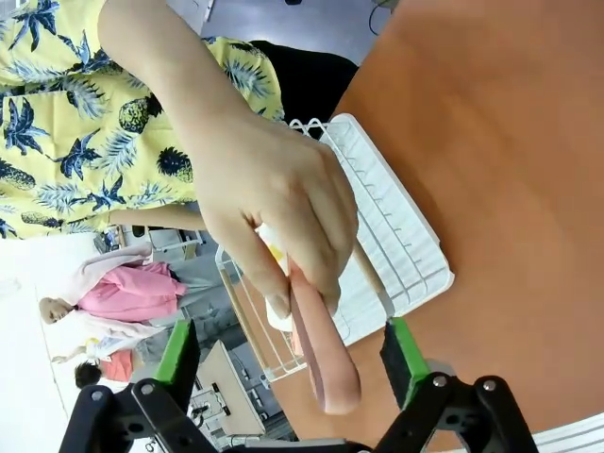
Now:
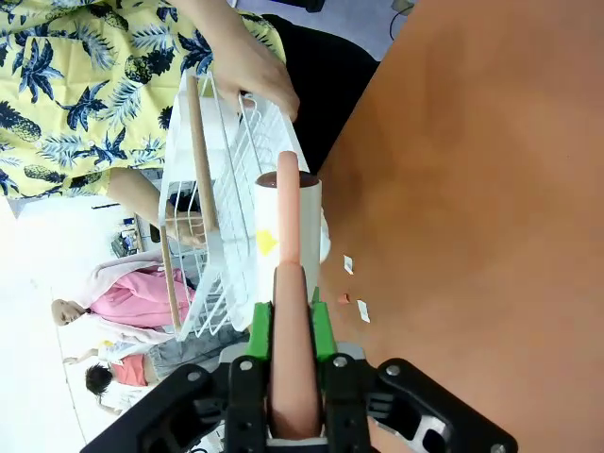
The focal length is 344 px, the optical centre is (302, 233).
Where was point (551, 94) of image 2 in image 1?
[521, 90]
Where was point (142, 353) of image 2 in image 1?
[130, 348]
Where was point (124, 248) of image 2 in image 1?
[106, 244]
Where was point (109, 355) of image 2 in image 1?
[97, 351]
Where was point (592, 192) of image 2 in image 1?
[558, 176]
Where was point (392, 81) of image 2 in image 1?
[374, 77]
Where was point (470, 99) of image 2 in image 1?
[447, 94]
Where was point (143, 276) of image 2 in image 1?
[129, 270]
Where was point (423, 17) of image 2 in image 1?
[403, 18]
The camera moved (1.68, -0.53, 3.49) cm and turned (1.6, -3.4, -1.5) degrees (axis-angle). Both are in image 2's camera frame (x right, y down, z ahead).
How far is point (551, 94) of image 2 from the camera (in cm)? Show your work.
In image 1: (521, 90)
Lens distortion: too large to triangulate
Estimated depth: about 25.1 cm
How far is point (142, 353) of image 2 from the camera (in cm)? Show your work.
In image 1: (130, 348)
Lens distortion: too large to triangulate
Estimated depth: about 235.8 cm
